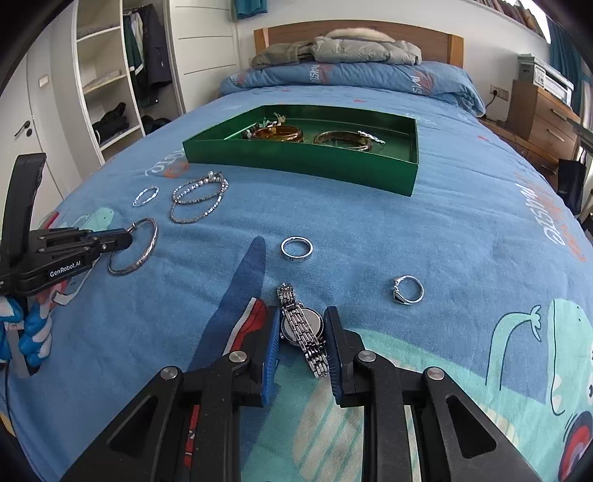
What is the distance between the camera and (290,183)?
0.708ft

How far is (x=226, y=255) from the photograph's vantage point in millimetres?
157

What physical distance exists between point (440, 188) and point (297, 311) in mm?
201

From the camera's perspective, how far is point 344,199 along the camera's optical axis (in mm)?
193

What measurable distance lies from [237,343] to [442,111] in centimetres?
95.0

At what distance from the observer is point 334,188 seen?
206 mm

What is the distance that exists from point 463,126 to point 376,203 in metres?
0.60

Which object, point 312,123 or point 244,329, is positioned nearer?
point 244,329

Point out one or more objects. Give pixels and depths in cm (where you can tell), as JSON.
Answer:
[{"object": "bangle", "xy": [148, 252]}, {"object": "open wardrobe", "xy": [108, 85]}, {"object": "band ring", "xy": [297, 247]}, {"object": "silver watch", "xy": [301, 326], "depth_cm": 11.1}, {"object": "stone ring", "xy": [408, 290]}]

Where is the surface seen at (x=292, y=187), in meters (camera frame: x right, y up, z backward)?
(-0.009, 0.061, -0.209)

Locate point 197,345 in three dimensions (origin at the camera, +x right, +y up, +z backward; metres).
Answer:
(-0.061, -0.054, -0.116)

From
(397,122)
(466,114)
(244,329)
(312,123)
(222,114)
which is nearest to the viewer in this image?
(244,329)

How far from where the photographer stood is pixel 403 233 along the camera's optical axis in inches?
6.36

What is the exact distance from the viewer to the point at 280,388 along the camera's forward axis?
0.329 ft

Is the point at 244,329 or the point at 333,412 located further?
the point at 244,329

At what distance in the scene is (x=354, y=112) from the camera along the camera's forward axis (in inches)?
13.51

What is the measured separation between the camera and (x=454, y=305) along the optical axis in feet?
0.38

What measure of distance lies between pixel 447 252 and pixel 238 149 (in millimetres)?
239
